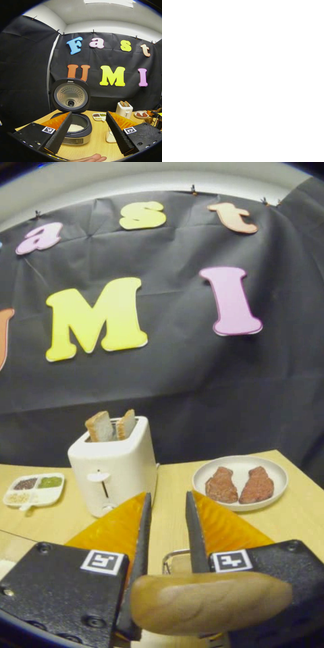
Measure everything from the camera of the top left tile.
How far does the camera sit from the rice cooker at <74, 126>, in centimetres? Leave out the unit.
38.0

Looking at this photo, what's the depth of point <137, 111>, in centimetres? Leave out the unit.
54.9

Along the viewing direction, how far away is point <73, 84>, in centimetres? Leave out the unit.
36.3

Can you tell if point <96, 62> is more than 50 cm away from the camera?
yep

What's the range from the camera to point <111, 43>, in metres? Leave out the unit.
0.845

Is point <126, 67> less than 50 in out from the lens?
yep

